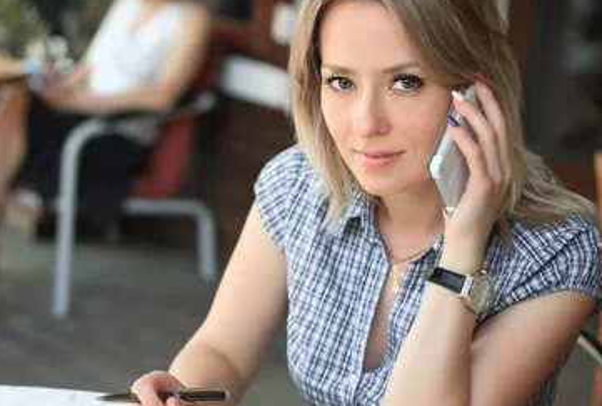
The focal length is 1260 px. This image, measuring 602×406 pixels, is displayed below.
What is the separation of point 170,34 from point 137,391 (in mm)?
2806

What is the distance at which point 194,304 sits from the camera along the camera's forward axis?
408 centimetres

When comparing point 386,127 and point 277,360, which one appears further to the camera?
point 277,360

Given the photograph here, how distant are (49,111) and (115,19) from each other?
1.36ft

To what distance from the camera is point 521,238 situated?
1487 mm

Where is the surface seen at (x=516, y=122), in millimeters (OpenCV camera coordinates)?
(257, -96, 1528)

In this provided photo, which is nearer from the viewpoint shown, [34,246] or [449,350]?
[449,350]

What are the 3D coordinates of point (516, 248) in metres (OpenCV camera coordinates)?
(0.25, 0.05, 1.47)

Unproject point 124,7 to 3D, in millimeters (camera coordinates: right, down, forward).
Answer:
(-599, -660, 4286)

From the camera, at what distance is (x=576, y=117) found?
5.16 metres

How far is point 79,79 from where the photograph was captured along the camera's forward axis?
14.3ft

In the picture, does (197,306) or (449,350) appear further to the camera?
(197,306)

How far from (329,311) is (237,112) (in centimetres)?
279

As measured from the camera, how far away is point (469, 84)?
147 cm

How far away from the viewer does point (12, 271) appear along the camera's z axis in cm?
430

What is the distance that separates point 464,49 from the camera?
1442 mm

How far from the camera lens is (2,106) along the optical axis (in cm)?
400

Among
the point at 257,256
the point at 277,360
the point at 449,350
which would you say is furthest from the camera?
the point at 277,360

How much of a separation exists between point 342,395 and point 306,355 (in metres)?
0.08

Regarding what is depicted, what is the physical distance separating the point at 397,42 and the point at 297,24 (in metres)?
0.17

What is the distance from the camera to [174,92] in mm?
4043

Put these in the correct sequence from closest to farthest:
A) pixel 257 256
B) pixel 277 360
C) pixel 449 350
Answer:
1. pixel 449 350
2. pixel 257 256
3. pixel 277 360

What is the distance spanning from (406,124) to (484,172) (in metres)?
0.10
